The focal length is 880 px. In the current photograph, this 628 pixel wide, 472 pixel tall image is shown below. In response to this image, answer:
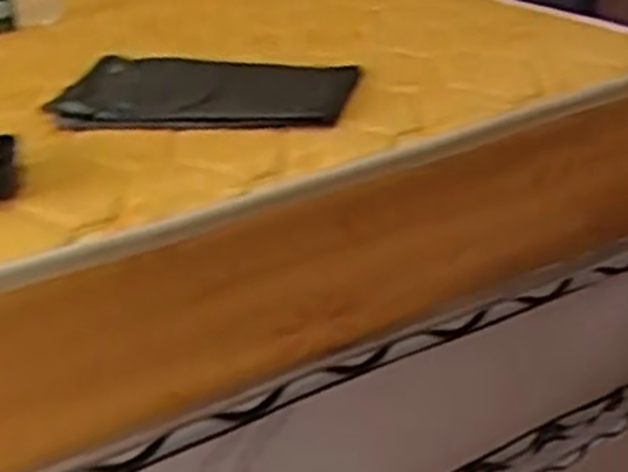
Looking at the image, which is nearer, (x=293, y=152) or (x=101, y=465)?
(x=101, y=465)

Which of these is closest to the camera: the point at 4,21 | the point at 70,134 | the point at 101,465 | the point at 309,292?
the point at 101,465

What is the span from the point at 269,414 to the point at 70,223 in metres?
0.25

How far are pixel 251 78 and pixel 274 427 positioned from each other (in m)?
0.39

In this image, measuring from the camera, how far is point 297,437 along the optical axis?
0.82 meters

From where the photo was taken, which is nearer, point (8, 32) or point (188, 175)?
point (188, 175)

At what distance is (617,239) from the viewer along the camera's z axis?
100.3cm

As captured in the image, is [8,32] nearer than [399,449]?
No

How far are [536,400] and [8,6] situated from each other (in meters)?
0.89

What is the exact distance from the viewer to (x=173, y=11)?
125.0 centimetres

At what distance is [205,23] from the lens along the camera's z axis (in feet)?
4.23

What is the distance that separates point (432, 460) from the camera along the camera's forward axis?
0.93m

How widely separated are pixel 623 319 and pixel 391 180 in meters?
0.41

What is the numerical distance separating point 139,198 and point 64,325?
0.12m

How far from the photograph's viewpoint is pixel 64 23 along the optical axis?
1198mm

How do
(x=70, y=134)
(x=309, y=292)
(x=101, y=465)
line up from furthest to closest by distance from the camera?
(x=70, y=134), (x=309, y=292), (x=101, y=465)

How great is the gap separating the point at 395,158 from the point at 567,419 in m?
0.44

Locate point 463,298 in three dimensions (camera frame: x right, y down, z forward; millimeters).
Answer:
(153, 63, 894)

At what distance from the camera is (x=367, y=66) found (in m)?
1.02

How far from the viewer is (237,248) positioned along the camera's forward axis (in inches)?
29.22

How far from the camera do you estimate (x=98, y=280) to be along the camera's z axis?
68.5 centimetres

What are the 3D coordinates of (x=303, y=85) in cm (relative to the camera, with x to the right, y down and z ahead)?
(-1.2, -16.7, 97.0)

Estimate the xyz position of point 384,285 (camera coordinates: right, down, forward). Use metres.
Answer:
(0.068, 0.048, 0.842)
